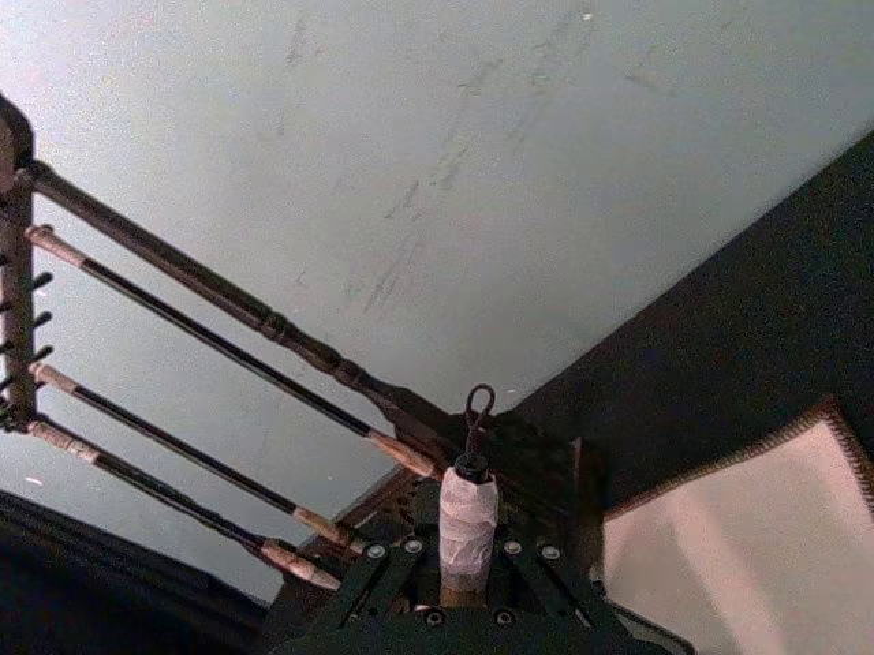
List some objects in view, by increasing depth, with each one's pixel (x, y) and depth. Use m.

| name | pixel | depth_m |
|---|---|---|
| beige rug | [766, 549] | 0.201 |
| black stick | [432, 430] | 0.263 |
| black stick | [282, 556] | 0.406 |

